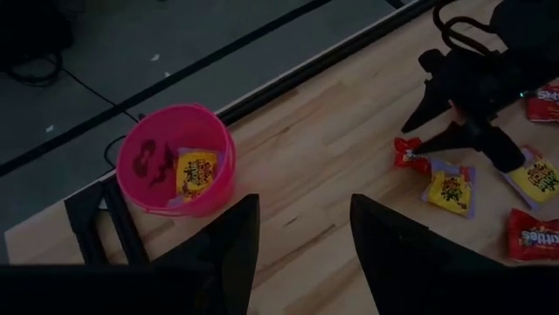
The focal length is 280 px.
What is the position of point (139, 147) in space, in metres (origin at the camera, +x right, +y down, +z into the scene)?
(-0.196, -0.018, 0.388)

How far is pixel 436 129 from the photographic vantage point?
46.6cm

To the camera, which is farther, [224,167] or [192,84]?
[192,84]

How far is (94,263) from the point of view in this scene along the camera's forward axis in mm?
402

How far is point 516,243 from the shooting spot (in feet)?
1.22

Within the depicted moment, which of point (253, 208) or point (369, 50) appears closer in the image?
point (253, 208)

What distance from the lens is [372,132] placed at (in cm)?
47.3

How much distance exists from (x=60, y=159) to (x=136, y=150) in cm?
148.2

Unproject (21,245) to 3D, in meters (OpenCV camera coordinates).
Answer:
(-0.406, 0.133, 0.437)

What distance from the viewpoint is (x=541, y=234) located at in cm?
36.9

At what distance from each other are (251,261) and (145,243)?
39.8cm

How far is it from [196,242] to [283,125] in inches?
17.06

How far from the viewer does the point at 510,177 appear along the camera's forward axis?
1.360 ft

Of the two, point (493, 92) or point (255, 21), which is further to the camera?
point (255, 21)

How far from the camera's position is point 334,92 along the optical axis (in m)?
0.51

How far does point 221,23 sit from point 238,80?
0.50 metres

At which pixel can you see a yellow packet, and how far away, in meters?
(196,171), 0.424 meters

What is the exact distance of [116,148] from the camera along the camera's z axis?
148.9 cm
